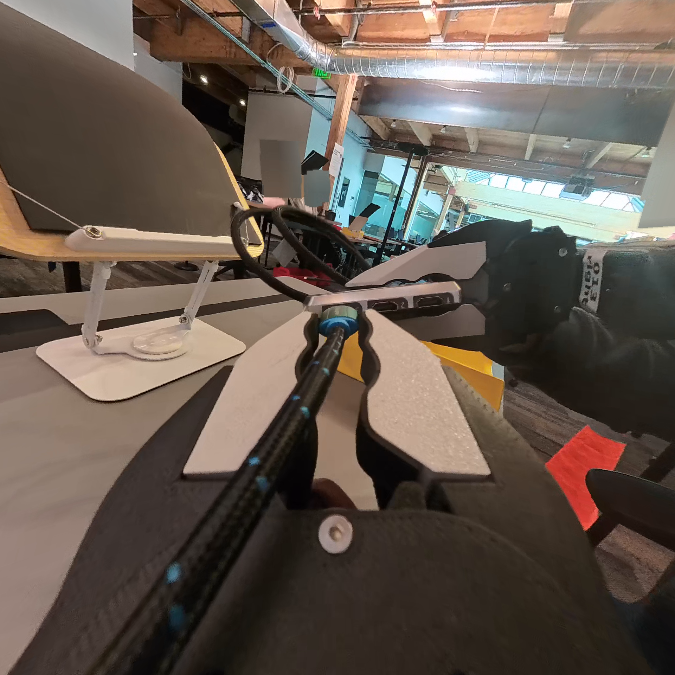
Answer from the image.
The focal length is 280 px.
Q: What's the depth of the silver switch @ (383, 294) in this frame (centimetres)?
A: 16.6 cm
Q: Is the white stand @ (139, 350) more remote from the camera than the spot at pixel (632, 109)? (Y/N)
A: N
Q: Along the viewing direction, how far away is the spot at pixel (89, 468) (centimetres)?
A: 24.5 cm
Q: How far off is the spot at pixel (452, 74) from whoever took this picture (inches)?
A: 125.6 in
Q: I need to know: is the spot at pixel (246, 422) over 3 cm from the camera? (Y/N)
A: Y
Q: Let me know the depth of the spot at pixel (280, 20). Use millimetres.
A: 3112 mm
